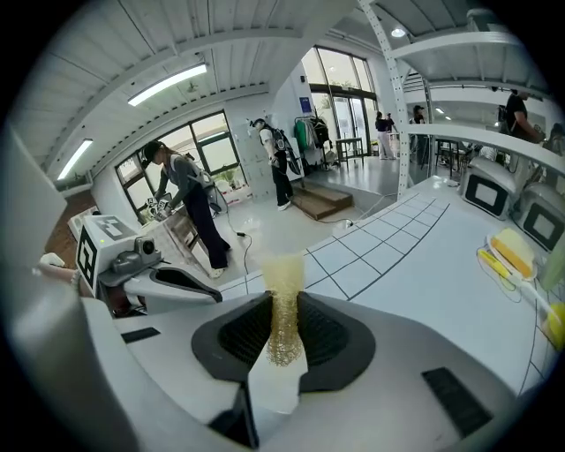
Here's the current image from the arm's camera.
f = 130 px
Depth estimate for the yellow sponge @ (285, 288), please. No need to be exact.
10 centimeters.
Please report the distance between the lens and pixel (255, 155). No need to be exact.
276 centimeters.
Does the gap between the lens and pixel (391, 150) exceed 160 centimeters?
Yes.
